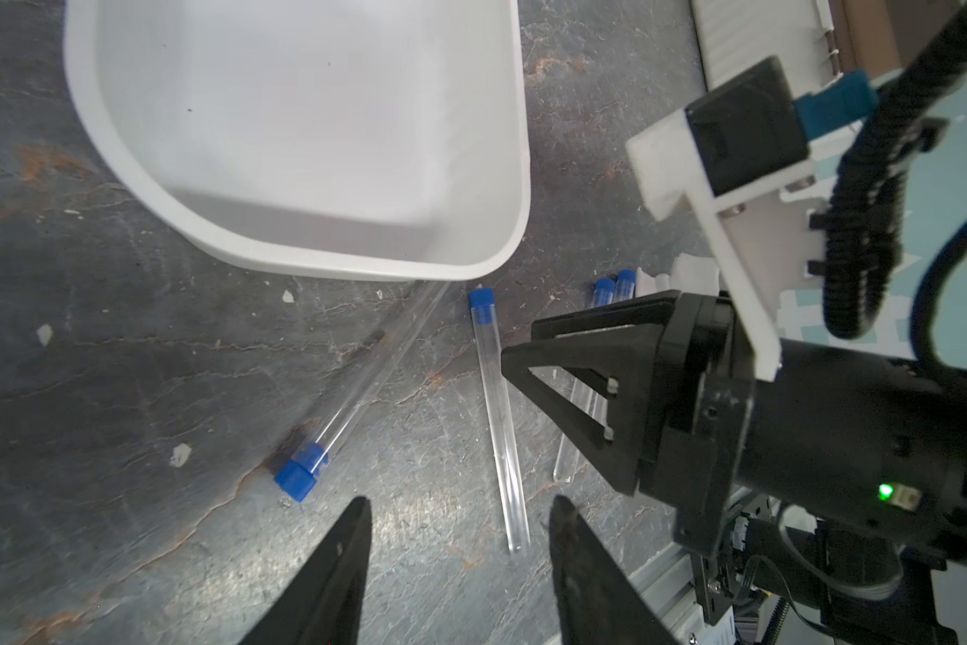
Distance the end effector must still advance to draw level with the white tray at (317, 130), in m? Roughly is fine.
0.14 meters
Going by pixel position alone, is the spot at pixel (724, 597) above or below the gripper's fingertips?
below
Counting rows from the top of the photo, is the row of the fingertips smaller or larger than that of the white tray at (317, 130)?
larger
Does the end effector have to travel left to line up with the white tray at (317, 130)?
yep
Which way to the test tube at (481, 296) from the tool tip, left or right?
right
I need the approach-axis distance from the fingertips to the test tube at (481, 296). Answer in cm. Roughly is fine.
15 centimeters
